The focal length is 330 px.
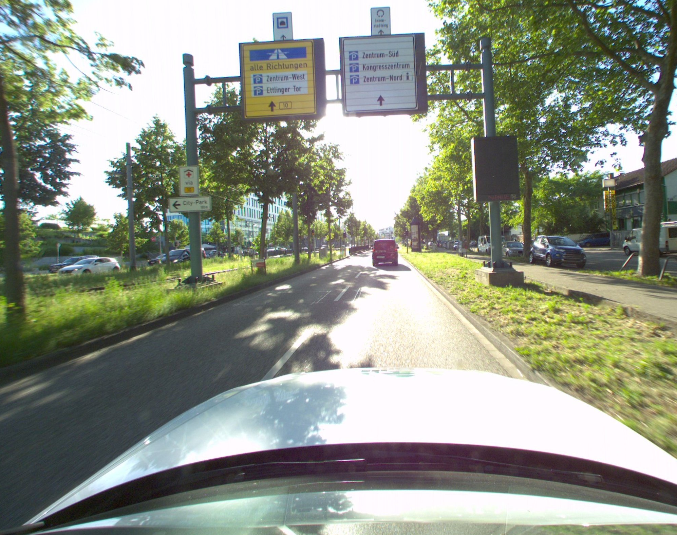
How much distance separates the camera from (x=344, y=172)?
15.0 m

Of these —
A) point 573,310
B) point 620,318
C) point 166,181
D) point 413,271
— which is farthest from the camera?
point 166,181

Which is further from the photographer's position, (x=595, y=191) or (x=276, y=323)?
(x=595, y=191)

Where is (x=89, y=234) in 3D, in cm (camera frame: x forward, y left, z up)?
(6687, 4485, 630)

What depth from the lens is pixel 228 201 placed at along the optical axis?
1432 inches

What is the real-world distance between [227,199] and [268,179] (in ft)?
80.4

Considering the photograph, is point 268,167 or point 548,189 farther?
point 548,189

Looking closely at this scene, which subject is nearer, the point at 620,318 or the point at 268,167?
the point at 620,318

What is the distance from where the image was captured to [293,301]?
9237mm

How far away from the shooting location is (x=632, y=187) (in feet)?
108

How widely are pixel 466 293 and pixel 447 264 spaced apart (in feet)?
32.5

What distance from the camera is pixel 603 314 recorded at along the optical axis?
203 inches

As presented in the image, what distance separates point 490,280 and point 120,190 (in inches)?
1117

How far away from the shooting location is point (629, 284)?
779 centimetres

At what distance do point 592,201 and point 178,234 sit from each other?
53.6 m

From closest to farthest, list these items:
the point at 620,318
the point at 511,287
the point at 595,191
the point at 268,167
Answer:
the point at 620,318
the point at 511,287
the point at 268,167
the point at 595,191

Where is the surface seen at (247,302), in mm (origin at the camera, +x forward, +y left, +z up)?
(9457, 2382, -904)

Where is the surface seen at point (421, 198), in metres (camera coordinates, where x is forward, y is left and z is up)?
(32.34, -8.60, 7.00)

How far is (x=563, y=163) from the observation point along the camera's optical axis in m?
23.6

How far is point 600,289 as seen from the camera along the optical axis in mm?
7115

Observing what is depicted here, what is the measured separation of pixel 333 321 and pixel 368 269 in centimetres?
1249

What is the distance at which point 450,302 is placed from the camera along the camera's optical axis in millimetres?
8065

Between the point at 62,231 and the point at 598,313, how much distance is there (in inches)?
2997
